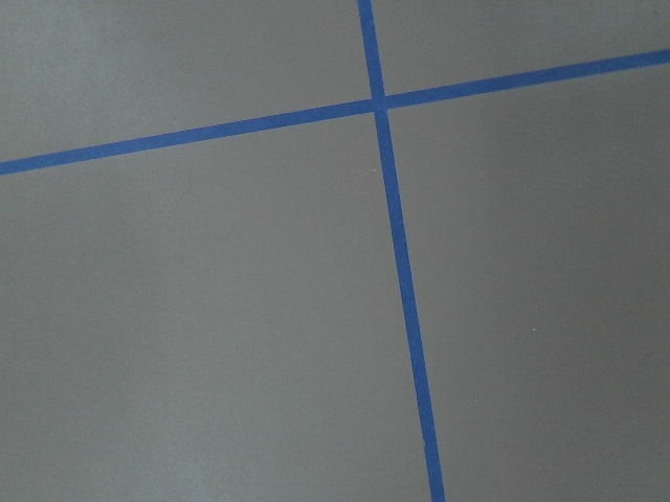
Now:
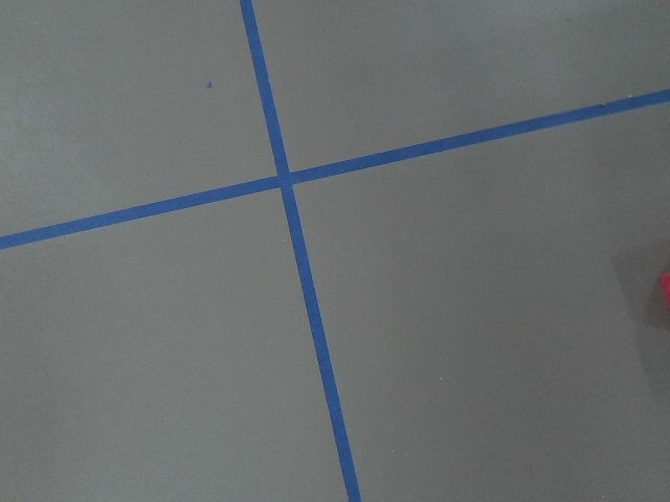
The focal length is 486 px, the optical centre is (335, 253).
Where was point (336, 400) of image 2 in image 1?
[418, 343]
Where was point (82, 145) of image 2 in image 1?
[167, 55]
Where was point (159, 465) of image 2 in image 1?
[231, 393]
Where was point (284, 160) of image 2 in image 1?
[380, 81]
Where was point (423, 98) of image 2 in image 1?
[543, 18]
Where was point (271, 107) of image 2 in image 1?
[370, 21]
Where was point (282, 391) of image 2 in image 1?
[361, 329]
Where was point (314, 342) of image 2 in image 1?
[399, 281]
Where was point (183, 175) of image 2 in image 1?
[271, 92]
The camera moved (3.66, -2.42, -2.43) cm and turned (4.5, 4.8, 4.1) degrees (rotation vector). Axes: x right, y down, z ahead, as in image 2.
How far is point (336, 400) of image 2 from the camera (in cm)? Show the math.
In image 1: (418, 343)
Lens distortion: small
Without the rotation = (418, 343) rotated by (-4.5, -4.8, -4.1) degrees = (385, 377)
Disparity in x = 385 - 336 = 49 px
Pixels from centre = 385 - 335 = 50 px
Depth = (focal length * move right - pixels from centre * move ahead) / disparity = (486 * 3.66 - 50 * (-2.43)) / 49 = (1778.76 - (-121.5)) / 49 = 1900.26 / 49 = 38.8 cm
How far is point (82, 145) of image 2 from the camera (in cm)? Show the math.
In image 1: (167, 55)
Lens distortion: small
Without the rotation = (167, 55) rotated by (-4.5, -4.8, -4.1) degrees = (113, 106)
Disparity in y = 106 - 145 = -39 px
Pixels from centre = 106 - 253 = -147 px
Depth = (focal length * move down - pixels from centre * move ahead) / disparity = (486 * (-2.42) - (-147) * (-2.43)) / (-39) = (-1176.12 - 357.21) / (-39) = -1533.33 / (-39) = 39.3 cm
